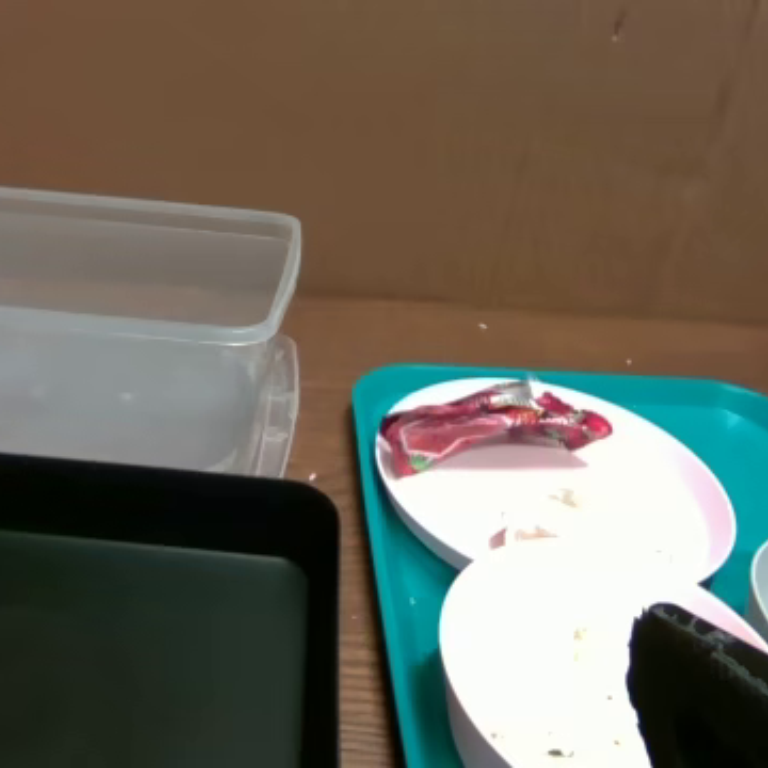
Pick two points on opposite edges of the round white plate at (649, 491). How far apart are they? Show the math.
Actual span ≈ 18.2 cm
Opposite edges: (381, 470), (722, 488)
Span in the image = √((722 − 381)² + (488 − 470)²) = 341 px
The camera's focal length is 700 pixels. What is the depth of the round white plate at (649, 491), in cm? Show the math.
Depth = focal length × actual span ÷ span in the image = 700 × 18.2 ÷ 341 = 37.4 cm
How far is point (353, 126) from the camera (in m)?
0.536
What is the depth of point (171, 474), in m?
0.316
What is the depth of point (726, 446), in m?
0.445
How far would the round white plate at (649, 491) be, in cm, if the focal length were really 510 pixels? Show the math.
Depth = focal length × actual span ÷ span in the image = 510 × 18.2 ÷ 341 = 27.2 cm
